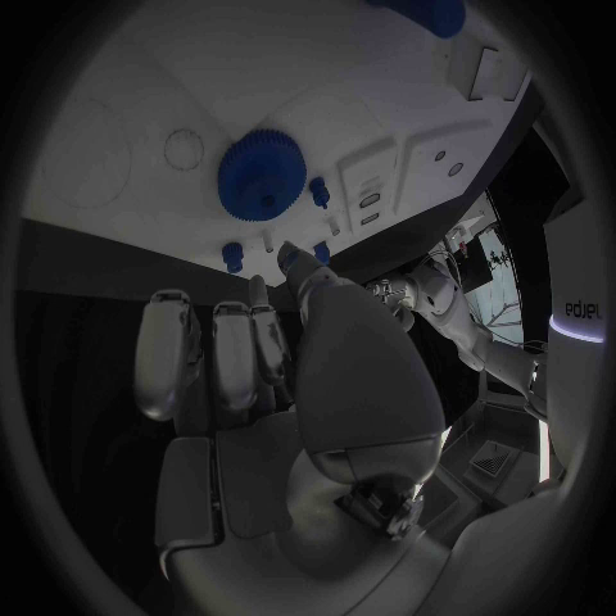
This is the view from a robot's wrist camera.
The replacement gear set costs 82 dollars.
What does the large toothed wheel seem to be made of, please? Probably plastic
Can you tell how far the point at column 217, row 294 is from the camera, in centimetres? 25.1
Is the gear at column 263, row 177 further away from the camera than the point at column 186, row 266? no
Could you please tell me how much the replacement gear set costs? The replacement gear set costs 82 dollars.
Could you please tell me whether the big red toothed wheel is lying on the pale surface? The big toothed wheel on the pale surface is actually blue, not red.
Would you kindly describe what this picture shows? A dim, wide-angle view shows a grey robotic hand reaching towards a pale surface that holds a large blue gear and several smaller blue parts, with another robot arm on the right.
